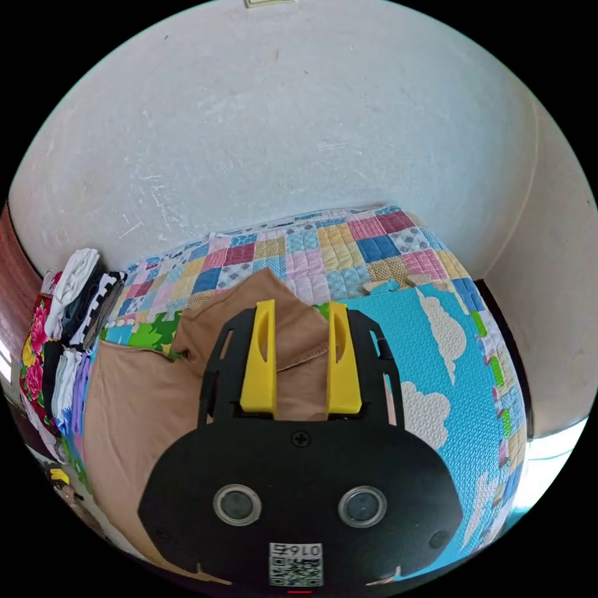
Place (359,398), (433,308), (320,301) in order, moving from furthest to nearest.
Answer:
(320,301) > (433,308) > (359,398)

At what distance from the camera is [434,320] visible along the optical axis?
222 mm

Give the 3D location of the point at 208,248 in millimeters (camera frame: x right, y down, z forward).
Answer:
(-292, -170, 486)

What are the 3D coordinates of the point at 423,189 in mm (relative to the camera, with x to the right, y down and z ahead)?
(397, -372, 414)

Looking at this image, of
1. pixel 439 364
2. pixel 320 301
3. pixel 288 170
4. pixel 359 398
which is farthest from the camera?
pixel 288 170

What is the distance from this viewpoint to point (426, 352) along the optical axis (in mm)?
200

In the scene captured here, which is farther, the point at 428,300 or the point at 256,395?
the point at 428,300

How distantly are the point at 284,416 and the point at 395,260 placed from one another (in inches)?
13.15

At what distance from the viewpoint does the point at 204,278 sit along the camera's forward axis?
16.06 inches

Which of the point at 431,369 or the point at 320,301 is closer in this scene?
the point at 431,369

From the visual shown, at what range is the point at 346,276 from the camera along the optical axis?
1.100ft

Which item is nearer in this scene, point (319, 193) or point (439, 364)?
point (439, 364)

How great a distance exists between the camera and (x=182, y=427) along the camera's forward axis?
7.60 inches

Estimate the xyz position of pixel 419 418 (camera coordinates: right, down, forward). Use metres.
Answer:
(0.142, 0.139, 0.156)

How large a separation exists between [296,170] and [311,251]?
236 millimetres

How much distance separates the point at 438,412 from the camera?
151mm

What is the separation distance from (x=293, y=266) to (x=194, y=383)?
29.9 centimetres

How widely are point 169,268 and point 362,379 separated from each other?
2.219 ft

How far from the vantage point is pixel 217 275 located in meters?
0.404

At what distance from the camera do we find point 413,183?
0.404 meters

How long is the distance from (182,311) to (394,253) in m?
0.492

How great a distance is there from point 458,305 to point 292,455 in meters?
0.322

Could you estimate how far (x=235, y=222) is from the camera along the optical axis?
50.5cm
